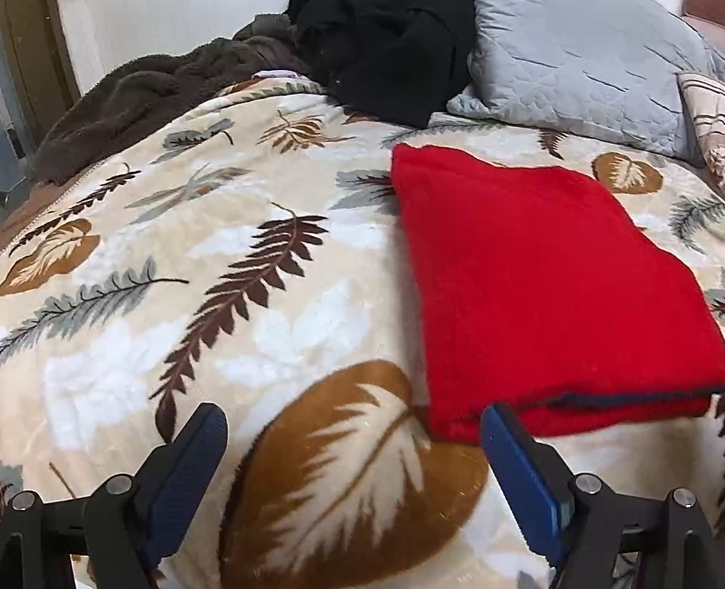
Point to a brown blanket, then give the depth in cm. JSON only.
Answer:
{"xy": [139, 95], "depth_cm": 54.2}

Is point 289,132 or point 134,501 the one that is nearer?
point 134,501

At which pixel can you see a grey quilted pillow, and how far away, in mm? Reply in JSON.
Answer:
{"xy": [584, 59], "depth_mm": 439}

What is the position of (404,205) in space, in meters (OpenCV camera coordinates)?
(0.031, -0.066, 0.270)

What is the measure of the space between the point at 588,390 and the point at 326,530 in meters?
0.130

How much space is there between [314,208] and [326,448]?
23.3 centimetres

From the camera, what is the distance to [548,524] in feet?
0.204

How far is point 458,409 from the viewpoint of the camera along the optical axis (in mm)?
144

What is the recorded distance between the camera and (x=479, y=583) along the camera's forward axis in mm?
123

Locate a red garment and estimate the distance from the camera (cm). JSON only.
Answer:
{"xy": [541, 297], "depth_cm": 16.8}

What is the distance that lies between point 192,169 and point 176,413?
1.180 feet

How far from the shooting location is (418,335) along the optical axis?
0.725 feet

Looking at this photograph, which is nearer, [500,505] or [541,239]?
[500,505]

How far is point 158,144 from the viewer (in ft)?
1.664

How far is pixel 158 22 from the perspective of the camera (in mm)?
737

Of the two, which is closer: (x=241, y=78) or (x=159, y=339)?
(x=159, y=339)

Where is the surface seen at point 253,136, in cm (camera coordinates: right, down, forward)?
(-15.8, -23.2, 50.0)

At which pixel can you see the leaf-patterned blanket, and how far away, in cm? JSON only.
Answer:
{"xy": [139, 333], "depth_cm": 22.5}

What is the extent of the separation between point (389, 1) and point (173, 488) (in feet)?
2.362

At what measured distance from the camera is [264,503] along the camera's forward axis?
0.154 meters

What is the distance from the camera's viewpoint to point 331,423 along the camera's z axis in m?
0.182
